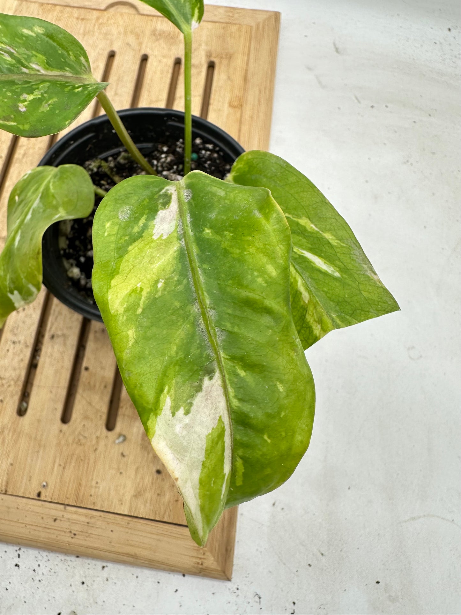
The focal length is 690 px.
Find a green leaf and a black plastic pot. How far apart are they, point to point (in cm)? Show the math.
Green leaf: at (206, 334), depth ≈ 27.9 cm
Black plastic pot: at (107, 146), depth ≈ 44.5 cm
Gap in the image plane ≈ 13.4 cm
Depth gap = 44.5 − 27.9 = 16.6 cm
Total distance = √(gap in the image plane² + depth gap²) = √(13.4² + 16.6²) = 21.3 cm
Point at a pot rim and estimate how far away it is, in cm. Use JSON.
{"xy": [82, 136], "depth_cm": 42.6}
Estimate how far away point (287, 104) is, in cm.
59.5
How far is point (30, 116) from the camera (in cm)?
31.9
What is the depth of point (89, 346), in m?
0.472
